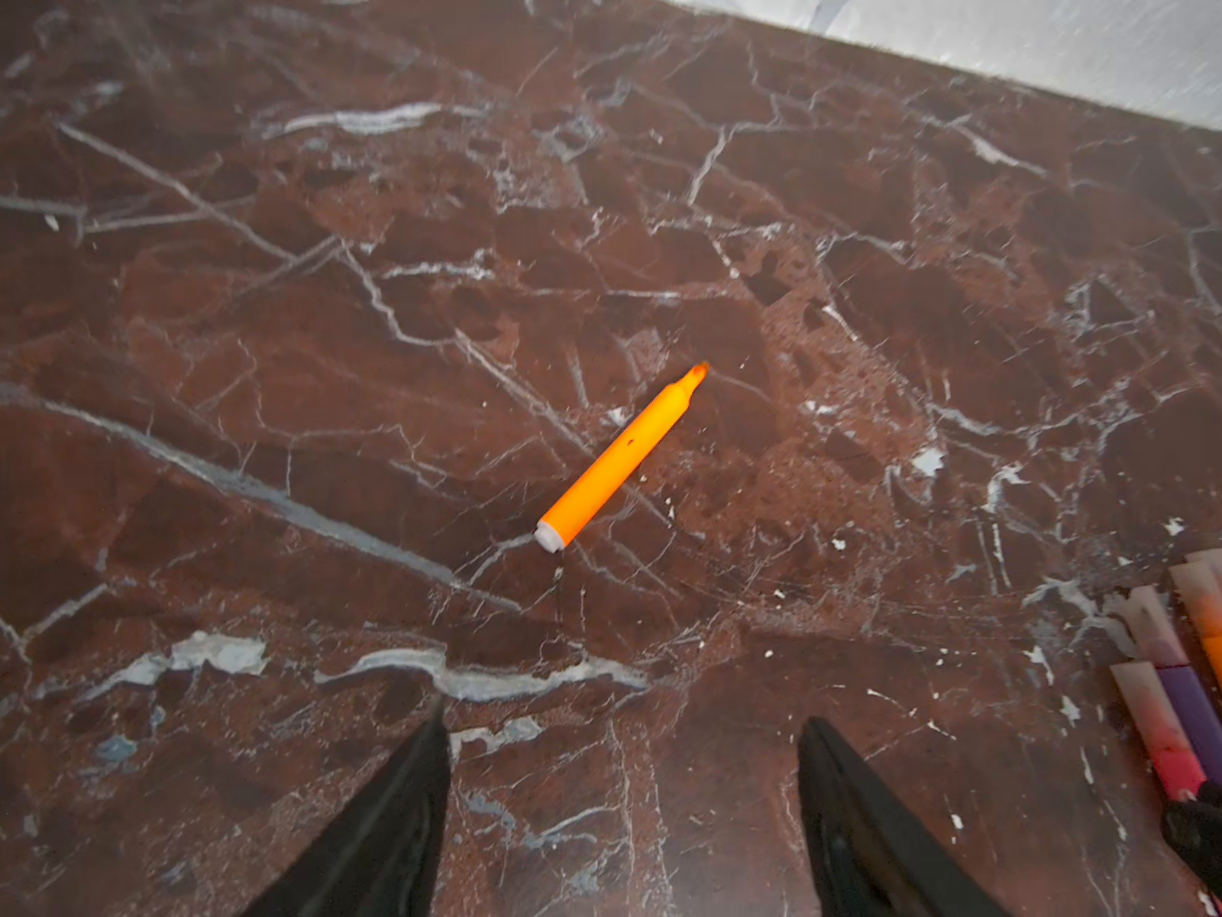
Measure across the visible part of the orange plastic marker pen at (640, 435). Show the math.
True size ≈ 12.2 cm
Edge pixels: (542, 546), (704, 363)
Apparent size = √((704 − 542)² + (546 − 363)²) = 244 px
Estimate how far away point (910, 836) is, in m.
0.07
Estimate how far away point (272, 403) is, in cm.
22.9
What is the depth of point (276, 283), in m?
0.25
